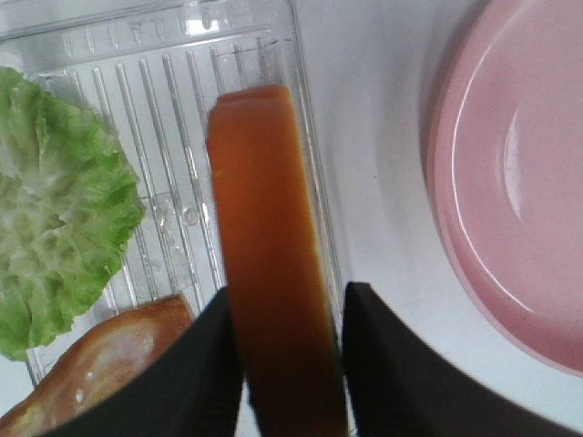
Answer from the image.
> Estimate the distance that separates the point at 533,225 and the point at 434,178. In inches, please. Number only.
2.3
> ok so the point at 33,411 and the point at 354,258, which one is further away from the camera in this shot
point at 354,258
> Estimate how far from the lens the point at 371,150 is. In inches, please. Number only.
8.6
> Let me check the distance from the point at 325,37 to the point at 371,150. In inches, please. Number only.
2.2
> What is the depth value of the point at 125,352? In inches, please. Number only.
9.0
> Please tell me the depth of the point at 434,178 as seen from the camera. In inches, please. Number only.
8.1
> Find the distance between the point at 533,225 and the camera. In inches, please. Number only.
8.7
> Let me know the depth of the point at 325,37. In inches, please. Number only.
8.2
